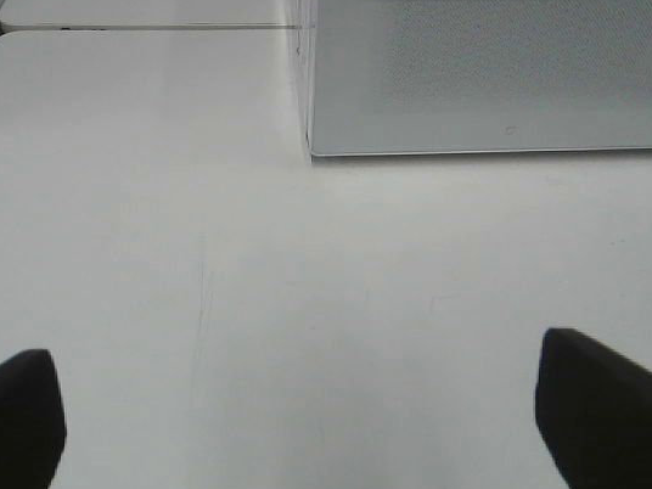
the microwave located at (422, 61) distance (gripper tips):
16 in
